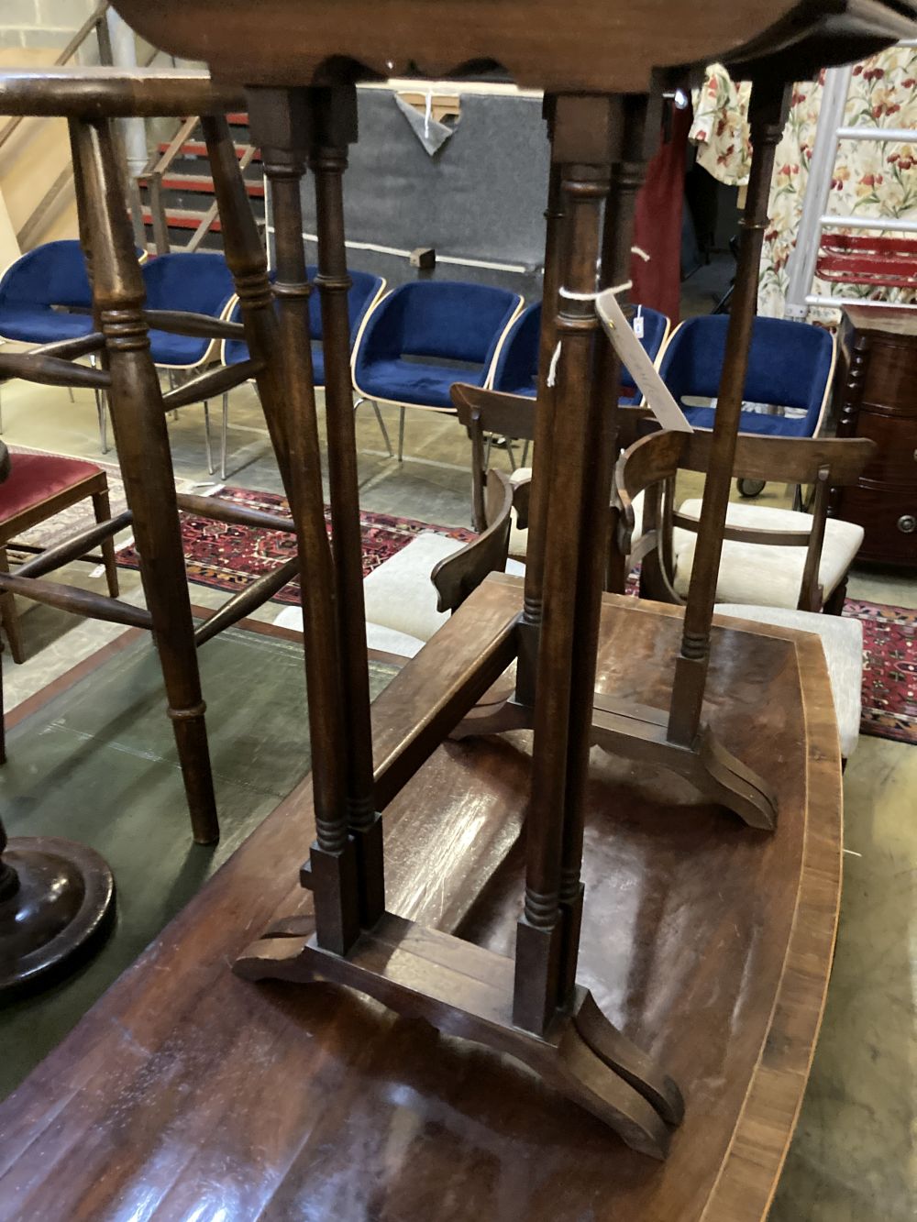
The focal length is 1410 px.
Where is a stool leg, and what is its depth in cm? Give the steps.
Position in the image: (145, 458)
Opposite edges: (91, 126), (208, 840)
Size in the image = √((208 - 91)² + (840 - 126)²) = 724 px
True size ≈ 57.0 cm
Depth = focal length × true size / size in the image = 1410 × 57.0 / 724 = 111.0 cm
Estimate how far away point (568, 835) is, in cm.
87.8
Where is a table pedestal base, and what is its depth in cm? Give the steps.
Position in the image: (487, 1016)
Opposite edges: (285, 924), (681, 1107)
Size in the image = √((681 - 285)² + (1107 - 924)²) = 436 px
True size ≈ 28.4 cm
Depth = focal length × true size / size in the image = 1410 × 28.4 / 436 = 91.8 cm
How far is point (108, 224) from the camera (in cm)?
104.3
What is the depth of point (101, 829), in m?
1.316
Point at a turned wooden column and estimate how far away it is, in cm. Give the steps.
Position in the image: (565, 543)
Opposite edges: (535, 1027), (587, 103)
Size in the image = √((587 - 535)² + (1027 - 103)²) = 925 px
True size ≈ 53.1 cm
Depth = focal length × true size / size in the image = 1410 × 53.1 / 925 = 80.9 cm
